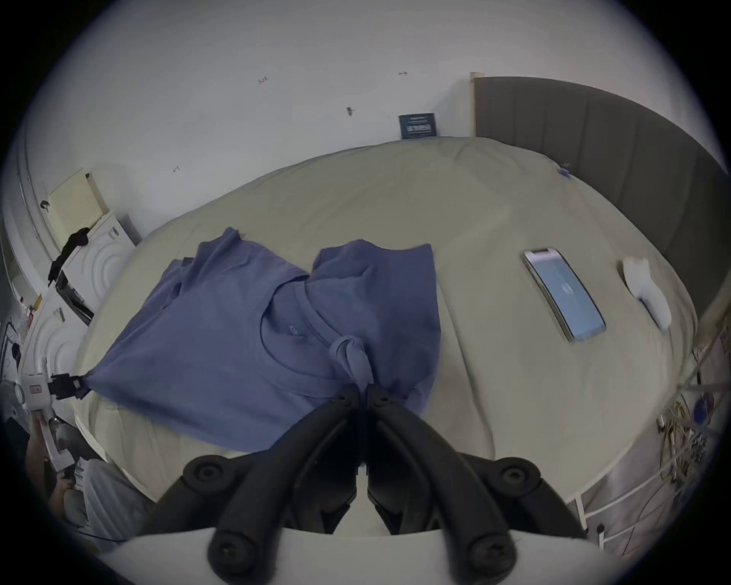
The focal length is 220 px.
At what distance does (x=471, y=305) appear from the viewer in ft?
0.709

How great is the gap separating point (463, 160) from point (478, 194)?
8.67 inches

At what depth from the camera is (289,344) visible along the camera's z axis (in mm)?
185

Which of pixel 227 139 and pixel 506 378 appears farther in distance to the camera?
pixel 227 139

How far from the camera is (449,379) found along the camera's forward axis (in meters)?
0.173

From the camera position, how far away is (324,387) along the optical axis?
0.159 metres

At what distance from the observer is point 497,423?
0.138m

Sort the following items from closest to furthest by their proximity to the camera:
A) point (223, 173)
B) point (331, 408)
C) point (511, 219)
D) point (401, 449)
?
point (401, 449) → point (331, 408) → point (511, 219) → point (223, 173)

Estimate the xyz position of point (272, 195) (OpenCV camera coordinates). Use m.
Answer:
(-0.275, -0.287, 0.563)

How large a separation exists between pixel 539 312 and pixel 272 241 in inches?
16.91

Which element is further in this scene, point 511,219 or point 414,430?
point 511,219

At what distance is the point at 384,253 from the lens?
250 mm

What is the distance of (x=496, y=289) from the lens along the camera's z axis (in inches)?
8.73

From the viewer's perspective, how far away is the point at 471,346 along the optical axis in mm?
187

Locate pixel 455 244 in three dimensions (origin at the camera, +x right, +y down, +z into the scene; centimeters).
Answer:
(12.5, -6.7, 27.9)

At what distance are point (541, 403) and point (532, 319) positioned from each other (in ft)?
0.297

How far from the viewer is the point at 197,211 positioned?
0.780m

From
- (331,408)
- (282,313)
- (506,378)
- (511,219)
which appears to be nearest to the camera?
(331,408)

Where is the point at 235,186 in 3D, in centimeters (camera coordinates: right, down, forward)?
(-68.7, -56.0, 92.1)

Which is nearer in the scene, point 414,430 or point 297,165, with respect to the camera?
point 414,430

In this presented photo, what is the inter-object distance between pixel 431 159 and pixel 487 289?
1.589 feet

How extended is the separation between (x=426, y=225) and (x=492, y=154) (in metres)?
0.472

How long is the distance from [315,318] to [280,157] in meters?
1.021
